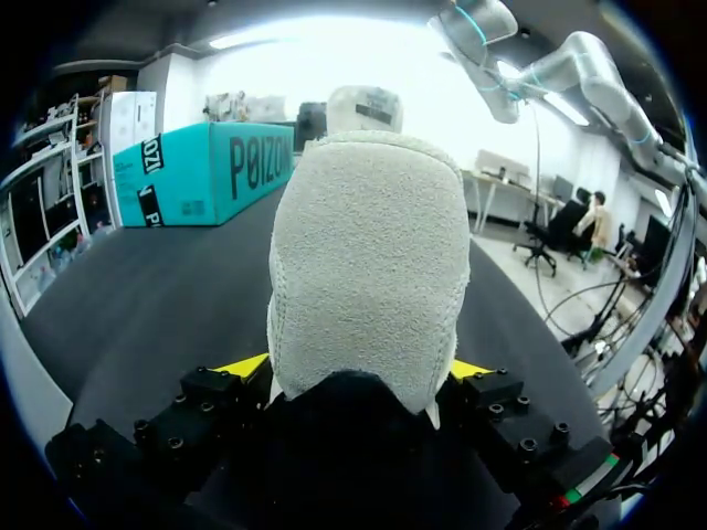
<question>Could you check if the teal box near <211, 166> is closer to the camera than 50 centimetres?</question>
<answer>Yep.</answer>
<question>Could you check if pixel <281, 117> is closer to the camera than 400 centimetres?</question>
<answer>Yep.</answer>
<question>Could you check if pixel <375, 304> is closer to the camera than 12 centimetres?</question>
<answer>Yep.</answer>
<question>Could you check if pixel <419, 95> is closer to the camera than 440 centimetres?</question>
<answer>Yep.</answer>
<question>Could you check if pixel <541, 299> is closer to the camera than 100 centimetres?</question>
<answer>Nope.</answer>
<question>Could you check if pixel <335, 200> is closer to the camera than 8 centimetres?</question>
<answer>Yep.</answer>
